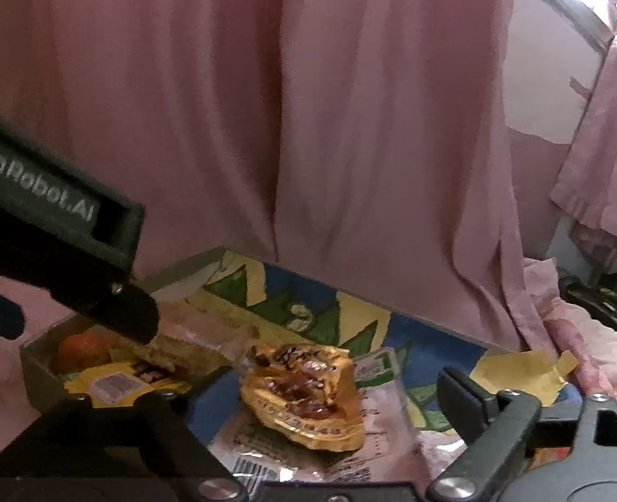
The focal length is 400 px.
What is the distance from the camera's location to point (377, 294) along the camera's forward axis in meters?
0.455

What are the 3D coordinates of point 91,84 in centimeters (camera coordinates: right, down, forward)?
(-20.2, -15.6, 31.0)

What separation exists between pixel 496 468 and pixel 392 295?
40.1cm

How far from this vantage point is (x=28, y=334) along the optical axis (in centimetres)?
20.5

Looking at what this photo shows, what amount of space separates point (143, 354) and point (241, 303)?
162 millimetres

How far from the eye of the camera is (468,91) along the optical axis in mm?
394

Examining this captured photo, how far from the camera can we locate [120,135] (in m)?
0.344

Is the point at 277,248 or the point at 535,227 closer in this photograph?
the point at 277,248

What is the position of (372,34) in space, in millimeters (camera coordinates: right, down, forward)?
(68, -249, 410)

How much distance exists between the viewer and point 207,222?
0.417 metres

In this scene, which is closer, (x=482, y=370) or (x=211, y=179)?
(x=482, y=370)

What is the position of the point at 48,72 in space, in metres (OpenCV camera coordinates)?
(-0.255, -0.176, 0.303)

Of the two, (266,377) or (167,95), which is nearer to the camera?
(266,377)

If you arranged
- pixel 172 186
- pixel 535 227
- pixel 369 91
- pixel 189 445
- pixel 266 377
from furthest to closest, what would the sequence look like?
pixel 535 227 → pixel 369 91 → pixel 172 186 → pixel 266 377 → pixel 189 445

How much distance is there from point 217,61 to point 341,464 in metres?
0.379

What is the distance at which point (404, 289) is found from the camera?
1.490 ft

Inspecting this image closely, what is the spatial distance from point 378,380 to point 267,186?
0.283 meters

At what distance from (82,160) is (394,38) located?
36.4cm

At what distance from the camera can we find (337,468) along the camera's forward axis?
0.148 meters

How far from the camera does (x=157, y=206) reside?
38.3cm

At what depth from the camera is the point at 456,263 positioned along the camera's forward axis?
458 millimetres

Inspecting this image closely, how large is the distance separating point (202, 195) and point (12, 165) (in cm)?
34.6

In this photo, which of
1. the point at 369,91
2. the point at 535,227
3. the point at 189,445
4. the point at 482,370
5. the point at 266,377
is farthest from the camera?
the point at 535,227
